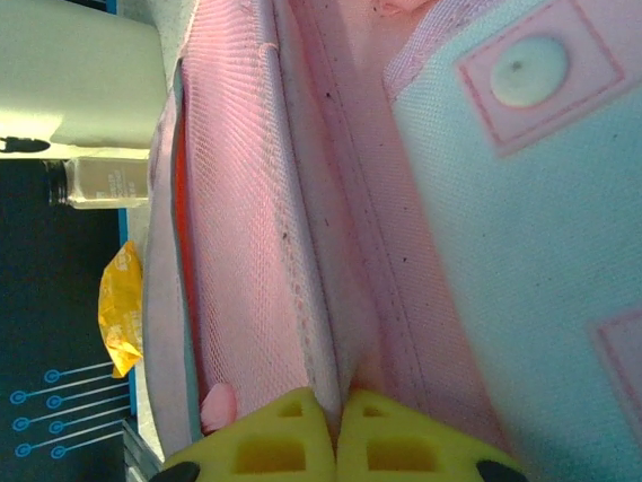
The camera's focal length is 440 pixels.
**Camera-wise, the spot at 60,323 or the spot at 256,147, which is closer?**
the spot at 256,147

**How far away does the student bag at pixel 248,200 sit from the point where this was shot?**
11.2 cm

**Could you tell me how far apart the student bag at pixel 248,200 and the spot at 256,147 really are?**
1.4 cm

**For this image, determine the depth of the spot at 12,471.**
57.8 cm

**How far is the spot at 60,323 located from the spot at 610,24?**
68.2 cm

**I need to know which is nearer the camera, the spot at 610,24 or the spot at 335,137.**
the spot at 610,24

